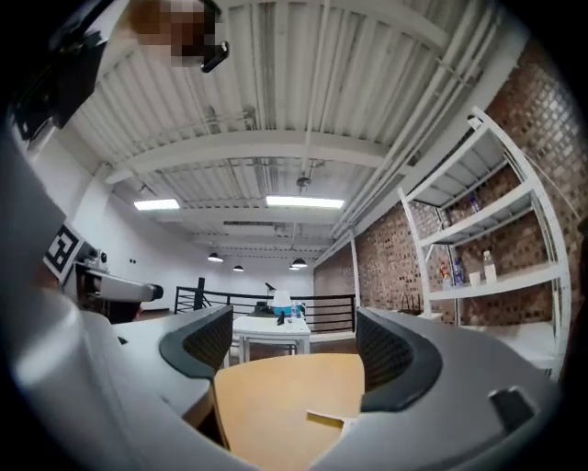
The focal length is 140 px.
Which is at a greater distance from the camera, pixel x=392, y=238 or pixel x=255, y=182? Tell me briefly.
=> It's pixel x=255, y=182.
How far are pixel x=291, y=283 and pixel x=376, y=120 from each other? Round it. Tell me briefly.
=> About 6.3m.
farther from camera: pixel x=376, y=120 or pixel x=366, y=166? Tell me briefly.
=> Pixel x=366, y=166 is the more distant one.
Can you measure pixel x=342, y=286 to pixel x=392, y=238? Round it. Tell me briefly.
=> Roughly 2.6m in a straight line.
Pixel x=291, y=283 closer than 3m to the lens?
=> No.
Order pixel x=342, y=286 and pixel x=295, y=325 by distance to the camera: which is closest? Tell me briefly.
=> Pixel x=295, y=325, it seems.
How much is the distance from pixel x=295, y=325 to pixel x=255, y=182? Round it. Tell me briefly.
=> About 2.4m, straight-line.
